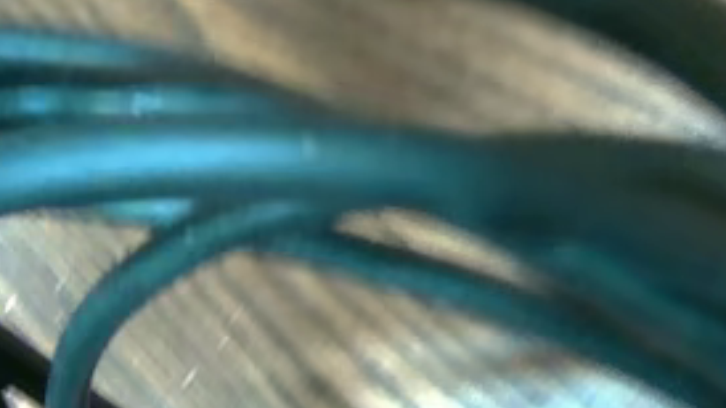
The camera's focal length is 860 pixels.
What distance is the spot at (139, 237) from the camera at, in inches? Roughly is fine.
Somewhere near 7 inches.
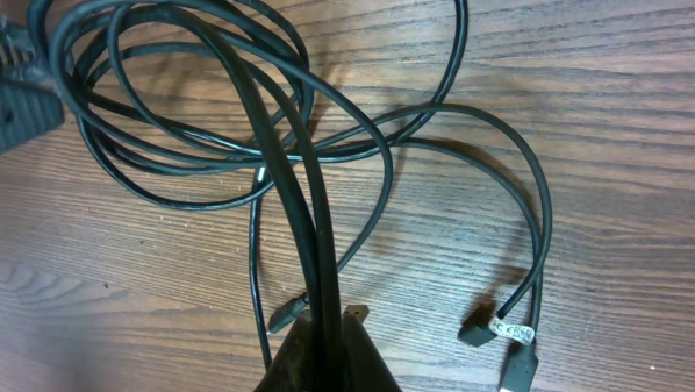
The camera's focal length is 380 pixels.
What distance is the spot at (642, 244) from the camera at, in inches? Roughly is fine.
Somewhere near 6 inches.
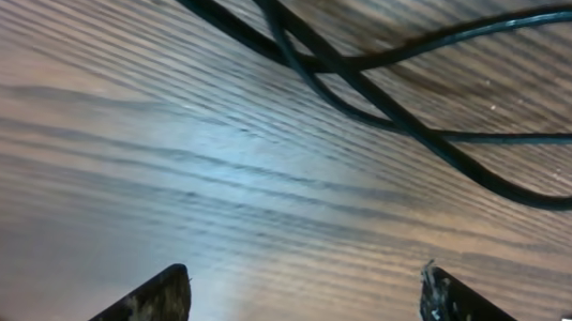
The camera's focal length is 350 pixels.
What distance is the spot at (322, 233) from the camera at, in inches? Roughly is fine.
Somewhere near 6 inches.
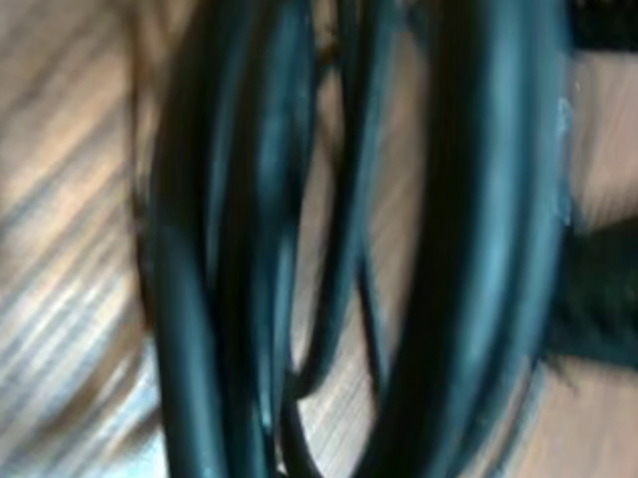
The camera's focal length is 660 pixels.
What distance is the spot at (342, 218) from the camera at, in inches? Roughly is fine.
Somewhere near 7 inches.
